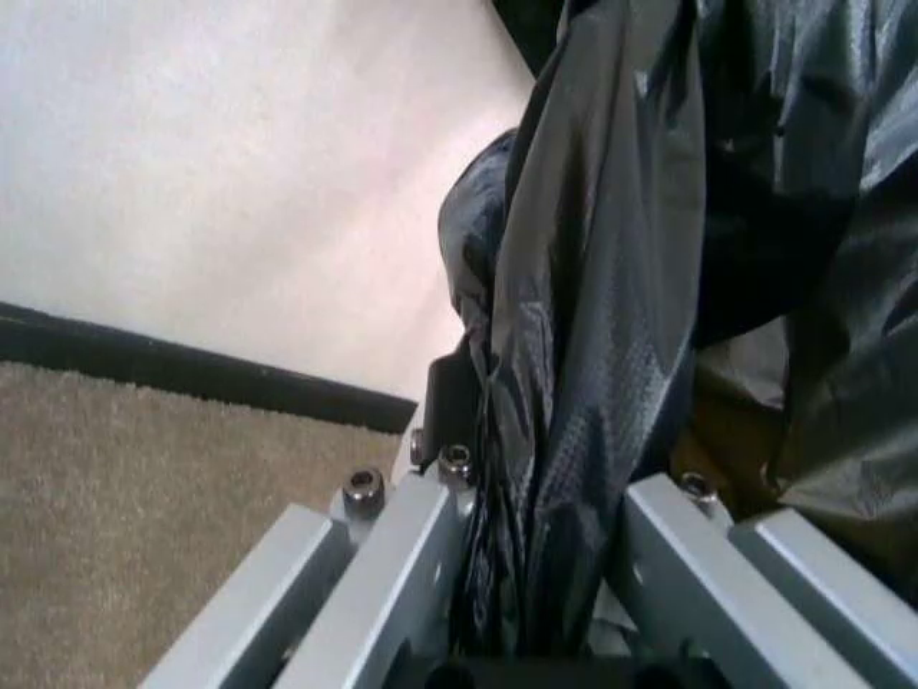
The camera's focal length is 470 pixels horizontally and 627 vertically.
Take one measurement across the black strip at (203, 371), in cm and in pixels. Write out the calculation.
Real size ≈ 4.7 cm
Edges: (198, 397), (208, 352)
Size in pixels = √((208 − 198)² + (397 − 352)²) = 46 px
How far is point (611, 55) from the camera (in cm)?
9.1
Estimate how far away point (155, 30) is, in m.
0.26
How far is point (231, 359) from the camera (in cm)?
46.3
